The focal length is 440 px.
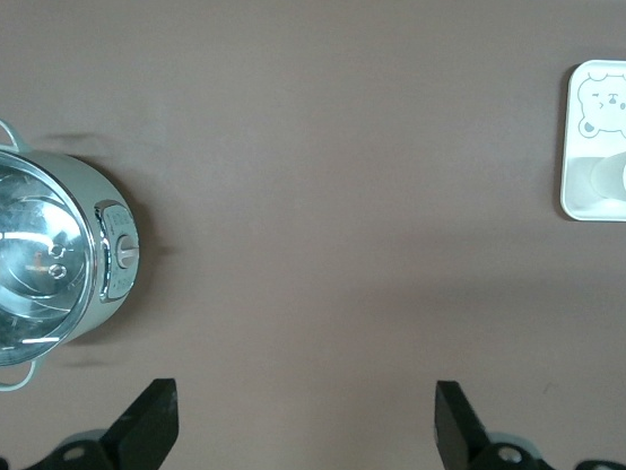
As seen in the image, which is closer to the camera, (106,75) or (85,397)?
(106,75)

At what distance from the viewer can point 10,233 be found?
57.2 centimetres

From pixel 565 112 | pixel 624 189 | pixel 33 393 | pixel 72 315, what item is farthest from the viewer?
pixel 33 393

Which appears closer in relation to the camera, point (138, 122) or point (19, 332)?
point (19, 332)

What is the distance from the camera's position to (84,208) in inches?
19.23

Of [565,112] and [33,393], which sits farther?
[33,393]

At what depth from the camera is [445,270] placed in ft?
2.04

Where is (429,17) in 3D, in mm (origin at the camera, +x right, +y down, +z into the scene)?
(159, -296, 588)

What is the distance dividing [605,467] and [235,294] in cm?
56.3

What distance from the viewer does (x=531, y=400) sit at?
2.101 ft

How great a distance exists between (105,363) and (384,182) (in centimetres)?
47.6

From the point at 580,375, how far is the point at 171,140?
688 mm

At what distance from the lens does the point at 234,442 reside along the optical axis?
2.137 ft

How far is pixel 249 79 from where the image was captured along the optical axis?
1.962 ft

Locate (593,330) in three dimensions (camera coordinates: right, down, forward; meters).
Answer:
(0.420, 0.143, 0.630)

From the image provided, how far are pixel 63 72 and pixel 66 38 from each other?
0.04m

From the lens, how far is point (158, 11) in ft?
1.94

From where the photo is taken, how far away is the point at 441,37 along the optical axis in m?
0.59

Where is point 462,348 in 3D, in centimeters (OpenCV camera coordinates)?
(22.1, 16.7, 63.3)

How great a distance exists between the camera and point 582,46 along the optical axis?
0.59 m

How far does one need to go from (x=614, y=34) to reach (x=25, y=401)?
0.99m

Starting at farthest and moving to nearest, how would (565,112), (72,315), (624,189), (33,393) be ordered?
(33,393), (565,112), (624,189), (72,315)

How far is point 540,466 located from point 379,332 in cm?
54.0
